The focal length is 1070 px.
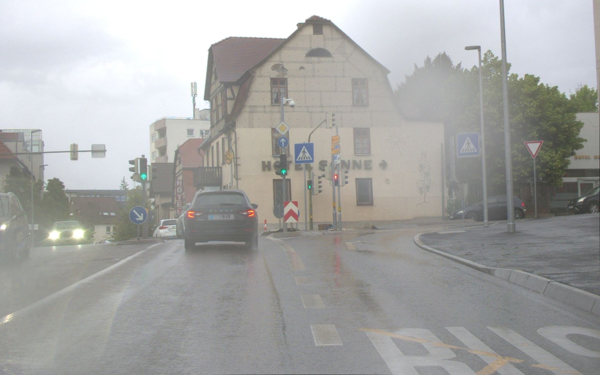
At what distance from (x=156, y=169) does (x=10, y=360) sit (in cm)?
3033

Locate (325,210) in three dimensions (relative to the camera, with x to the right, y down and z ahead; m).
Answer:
(1.65, 1.61, 63.82)

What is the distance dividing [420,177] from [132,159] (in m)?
32.9

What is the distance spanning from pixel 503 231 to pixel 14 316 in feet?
68.3

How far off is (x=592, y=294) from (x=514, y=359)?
380cm

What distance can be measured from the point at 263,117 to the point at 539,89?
57.6ft

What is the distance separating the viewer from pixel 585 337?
10.1 meters

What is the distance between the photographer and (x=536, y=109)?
216ft

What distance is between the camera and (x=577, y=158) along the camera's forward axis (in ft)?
243

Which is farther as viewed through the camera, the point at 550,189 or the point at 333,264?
the point at 550,189

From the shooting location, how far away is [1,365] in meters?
8.90

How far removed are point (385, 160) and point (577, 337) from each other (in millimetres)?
54866

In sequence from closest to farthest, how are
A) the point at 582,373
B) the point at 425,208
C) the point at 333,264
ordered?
the point at 582,373
the point at 333,264
the point at 425,208

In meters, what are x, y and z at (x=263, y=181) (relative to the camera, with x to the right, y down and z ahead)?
(-2.01, -0.13, 63.22)

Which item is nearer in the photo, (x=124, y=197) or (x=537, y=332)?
(x=537, y=332)

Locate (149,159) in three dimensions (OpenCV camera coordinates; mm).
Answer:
(-5452, -886, 39273)

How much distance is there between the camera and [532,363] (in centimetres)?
874

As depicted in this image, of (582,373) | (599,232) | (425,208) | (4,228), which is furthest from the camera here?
(425,208)

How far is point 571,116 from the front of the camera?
6752 centimetres

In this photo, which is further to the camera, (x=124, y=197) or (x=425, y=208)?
(x=425, y=208)

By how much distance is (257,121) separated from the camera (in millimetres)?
63483

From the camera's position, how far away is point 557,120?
223 ft

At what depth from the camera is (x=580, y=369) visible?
27.9 feet
